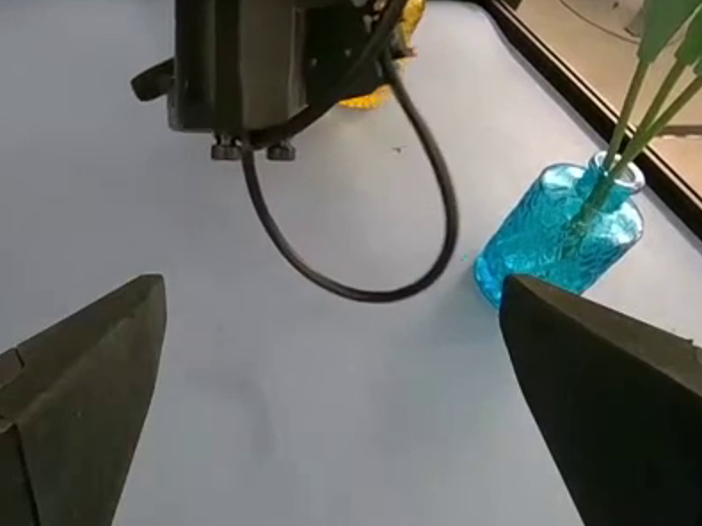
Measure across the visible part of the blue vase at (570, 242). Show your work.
Real size ≈ 6.2 cm
Endpoints: (523, 195), (602, 274)
Apparent size = √((602 - 523)² + (274 - 195)²) = 112 px
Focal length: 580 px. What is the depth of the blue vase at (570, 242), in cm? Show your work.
Distance = focal length · real size / apparent size = 580 · 6.2 / 112 = 32.1 cm
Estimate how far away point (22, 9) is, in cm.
45.8
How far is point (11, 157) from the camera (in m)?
0.352
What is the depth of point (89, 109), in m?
0.397
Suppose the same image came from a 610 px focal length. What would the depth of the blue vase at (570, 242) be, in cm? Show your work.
Distance = focal length · real size / apparent size = 610 · 6.2 / 112 = 33.8 cm
